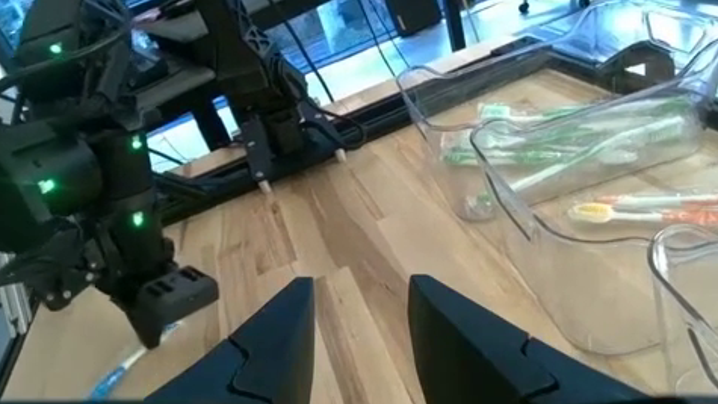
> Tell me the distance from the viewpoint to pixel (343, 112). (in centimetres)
74.6 cm
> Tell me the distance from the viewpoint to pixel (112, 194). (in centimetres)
35.5 cm
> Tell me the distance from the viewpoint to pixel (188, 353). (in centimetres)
42.4 cm
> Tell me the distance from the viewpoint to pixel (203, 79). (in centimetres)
96.1 cm
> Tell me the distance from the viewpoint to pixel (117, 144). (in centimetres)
34.8 cm
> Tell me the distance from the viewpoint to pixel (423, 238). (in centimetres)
46.6 cm
